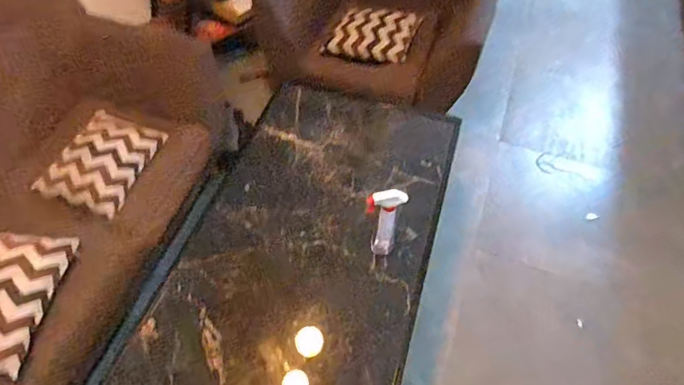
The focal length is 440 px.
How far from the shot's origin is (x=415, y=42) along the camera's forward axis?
5.616ft

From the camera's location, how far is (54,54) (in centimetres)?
135.7

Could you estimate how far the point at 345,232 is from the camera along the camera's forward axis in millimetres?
1194

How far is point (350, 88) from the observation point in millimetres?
1906

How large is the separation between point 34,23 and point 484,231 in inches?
70.98

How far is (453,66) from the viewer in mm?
1679

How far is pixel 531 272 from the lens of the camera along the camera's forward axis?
6.138 feet

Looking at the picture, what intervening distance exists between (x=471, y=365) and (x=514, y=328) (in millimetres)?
206

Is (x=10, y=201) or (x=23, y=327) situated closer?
(x=23, y=327)

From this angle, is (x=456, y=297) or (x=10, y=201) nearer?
(x=10, y=201)

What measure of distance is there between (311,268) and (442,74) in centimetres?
101.7

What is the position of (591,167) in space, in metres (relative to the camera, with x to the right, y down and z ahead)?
(1.061, -0.106, 1.885)

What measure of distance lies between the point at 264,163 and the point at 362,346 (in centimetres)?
59.8

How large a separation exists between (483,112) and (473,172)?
28.8 centimetres

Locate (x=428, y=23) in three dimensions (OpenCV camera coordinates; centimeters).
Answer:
(33.4, -65.1, 167.8)

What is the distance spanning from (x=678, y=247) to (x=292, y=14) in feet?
5.735

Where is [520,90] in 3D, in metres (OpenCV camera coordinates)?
(0.841, -0.481, 2.069)

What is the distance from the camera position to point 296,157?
51.15 inches

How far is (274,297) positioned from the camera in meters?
1.069

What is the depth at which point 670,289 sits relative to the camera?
1.594m

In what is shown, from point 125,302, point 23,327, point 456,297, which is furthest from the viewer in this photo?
point 456,297

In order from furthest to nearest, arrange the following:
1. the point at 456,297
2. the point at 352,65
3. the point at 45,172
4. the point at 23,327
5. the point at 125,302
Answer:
the point at 352,65, the point at 456,297, the point at 45,172, the point at 125,302, the point at 23,327

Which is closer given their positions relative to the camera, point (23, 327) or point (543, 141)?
point (23, 327)
